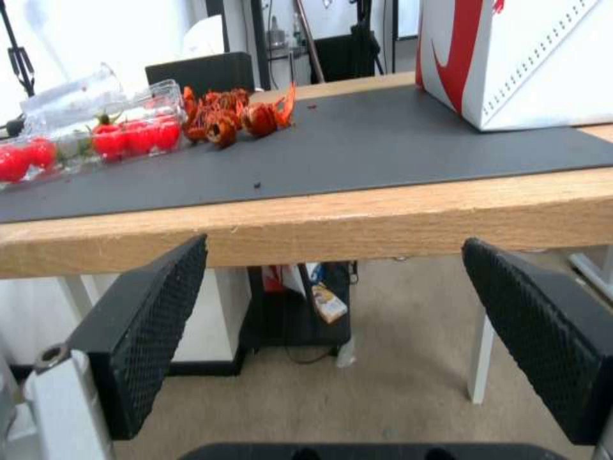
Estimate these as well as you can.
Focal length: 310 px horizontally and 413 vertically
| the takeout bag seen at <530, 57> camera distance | 9.3 inches |
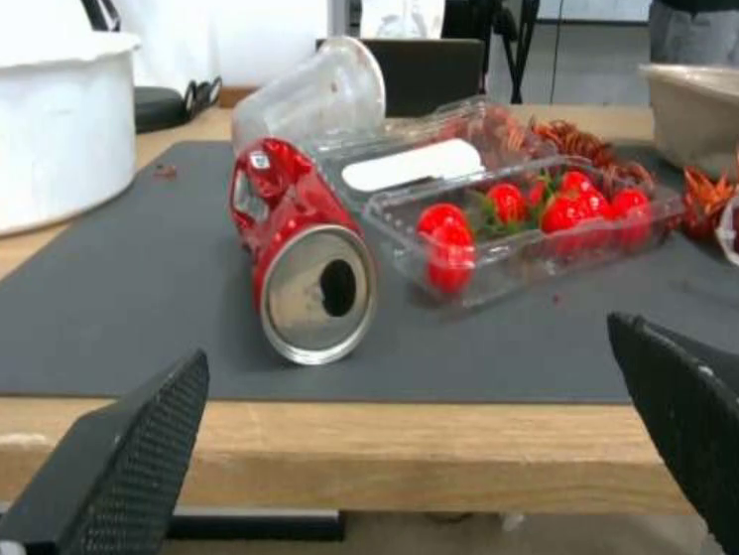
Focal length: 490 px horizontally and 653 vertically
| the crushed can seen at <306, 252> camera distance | 8.1 inches |
